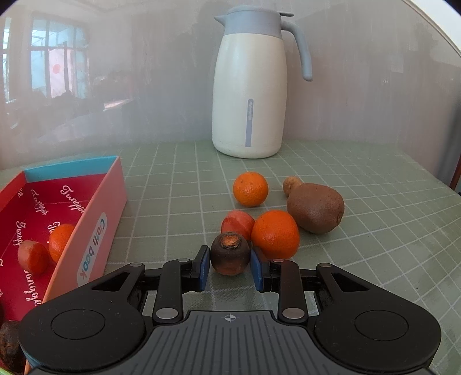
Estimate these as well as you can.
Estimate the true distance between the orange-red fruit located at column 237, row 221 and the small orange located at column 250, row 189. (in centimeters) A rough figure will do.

Somewhere around 6cm.

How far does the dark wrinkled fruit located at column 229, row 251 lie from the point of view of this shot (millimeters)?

I'd say 134mm.

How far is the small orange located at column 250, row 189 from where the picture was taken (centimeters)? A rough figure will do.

Roughly 22cm from the viewpoint.

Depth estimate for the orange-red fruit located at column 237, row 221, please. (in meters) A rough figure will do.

0.17m, roughly.

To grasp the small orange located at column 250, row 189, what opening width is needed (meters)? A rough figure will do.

My estimate is 0.04m.

